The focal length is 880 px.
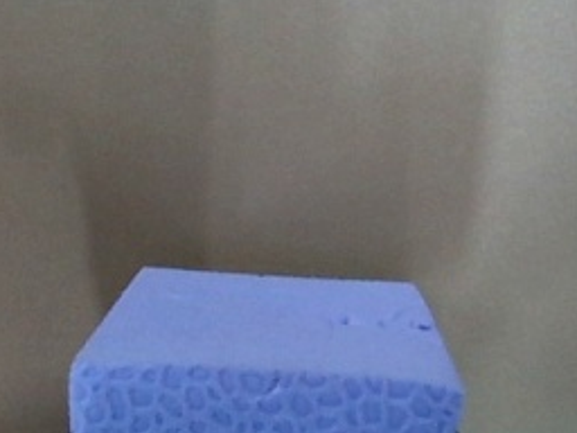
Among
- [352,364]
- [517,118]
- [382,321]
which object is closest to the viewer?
[352,364]

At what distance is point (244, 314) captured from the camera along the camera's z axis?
0.520 feet

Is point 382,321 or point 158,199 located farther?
point 158,199

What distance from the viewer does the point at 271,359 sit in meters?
0.138

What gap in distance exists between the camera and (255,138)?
193 millimetres

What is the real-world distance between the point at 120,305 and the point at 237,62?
0.060 metres

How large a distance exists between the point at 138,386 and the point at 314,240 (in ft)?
0.237

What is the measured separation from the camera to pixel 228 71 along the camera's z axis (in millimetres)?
189

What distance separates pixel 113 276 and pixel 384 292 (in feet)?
0.209

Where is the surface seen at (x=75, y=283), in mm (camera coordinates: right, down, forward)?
(-49, 15, 203)

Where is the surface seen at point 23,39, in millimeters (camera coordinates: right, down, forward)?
(-57, -38, 189)

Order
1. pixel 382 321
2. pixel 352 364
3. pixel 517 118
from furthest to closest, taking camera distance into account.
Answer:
pixel 517 118 > pixel 382 321 > pixel 352 364

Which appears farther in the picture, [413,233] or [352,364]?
[413,233]

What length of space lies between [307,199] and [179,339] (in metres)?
0.060

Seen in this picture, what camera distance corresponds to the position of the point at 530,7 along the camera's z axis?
0.183 m

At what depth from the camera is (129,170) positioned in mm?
196

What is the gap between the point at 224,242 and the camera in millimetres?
199

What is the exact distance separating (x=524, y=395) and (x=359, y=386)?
86mm

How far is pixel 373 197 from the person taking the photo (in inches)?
7.68

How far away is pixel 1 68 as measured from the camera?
191 millimetres

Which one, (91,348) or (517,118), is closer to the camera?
(91,348)

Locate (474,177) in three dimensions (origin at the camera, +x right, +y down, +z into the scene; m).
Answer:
(0.041, -0.009, 0.193)

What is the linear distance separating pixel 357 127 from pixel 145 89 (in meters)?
0.047
